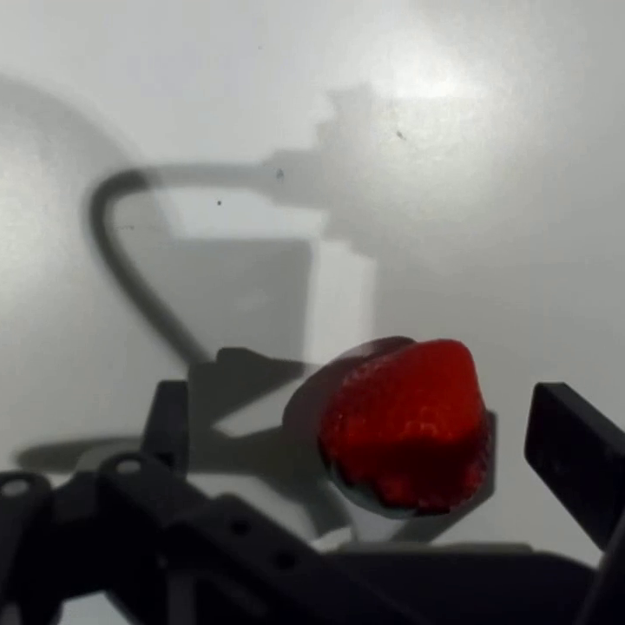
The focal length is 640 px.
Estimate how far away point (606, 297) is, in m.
0.191
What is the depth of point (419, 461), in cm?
15.8
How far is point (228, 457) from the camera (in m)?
0.197
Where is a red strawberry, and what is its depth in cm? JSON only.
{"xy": [411, 411], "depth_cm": 15.8}
